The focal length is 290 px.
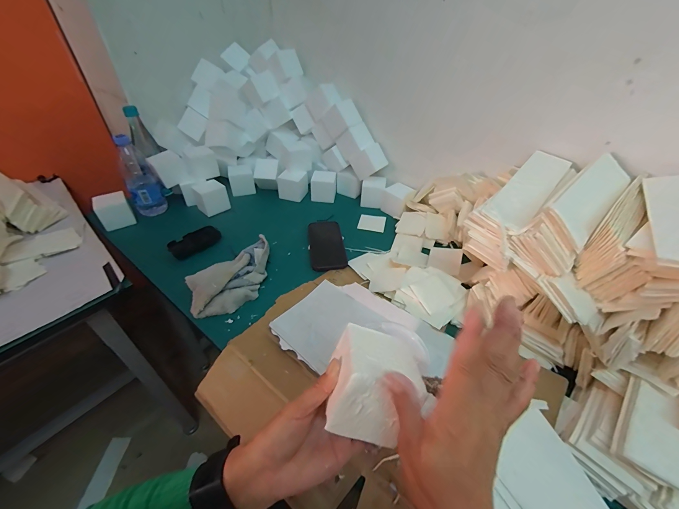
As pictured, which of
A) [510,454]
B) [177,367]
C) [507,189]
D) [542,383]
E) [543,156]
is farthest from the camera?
[177,367]

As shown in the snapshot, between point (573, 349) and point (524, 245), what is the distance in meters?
0.177

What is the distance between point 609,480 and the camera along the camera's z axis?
0.336 m

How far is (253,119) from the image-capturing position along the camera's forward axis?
0.845 m

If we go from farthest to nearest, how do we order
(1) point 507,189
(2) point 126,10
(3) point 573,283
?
1. (2) point 126,10
2. (1) point 507,189
3. (3) point 573,283

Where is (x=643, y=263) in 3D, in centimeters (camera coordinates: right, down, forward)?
(34.7, 1.1, 33.2)

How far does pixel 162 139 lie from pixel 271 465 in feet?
2.954

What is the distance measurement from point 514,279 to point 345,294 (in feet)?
0.950

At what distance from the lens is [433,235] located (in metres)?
0.706

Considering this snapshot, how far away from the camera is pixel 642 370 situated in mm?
359

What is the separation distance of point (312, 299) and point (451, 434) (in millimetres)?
386

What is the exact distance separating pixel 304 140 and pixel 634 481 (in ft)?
3.108

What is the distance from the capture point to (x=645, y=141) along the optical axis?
48.1cm

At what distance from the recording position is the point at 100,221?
0.719m

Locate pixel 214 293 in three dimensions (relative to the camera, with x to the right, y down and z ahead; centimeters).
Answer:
(-23.0, 7.2, 53.5)

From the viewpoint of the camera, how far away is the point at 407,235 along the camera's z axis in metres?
0.716

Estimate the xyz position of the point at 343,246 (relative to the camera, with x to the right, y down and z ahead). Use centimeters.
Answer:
(1.0, -1.9, 68.7)

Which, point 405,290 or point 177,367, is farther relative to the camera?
point 177,367

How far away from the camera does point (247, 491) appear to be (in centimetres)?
25.6

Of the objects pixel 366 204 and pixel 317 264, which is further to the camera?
pixel 366 204

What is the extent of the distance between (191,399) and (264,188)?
0.893m

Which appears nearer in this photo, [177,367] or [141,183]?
[141,183]

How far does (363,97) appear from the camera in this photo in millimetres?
791
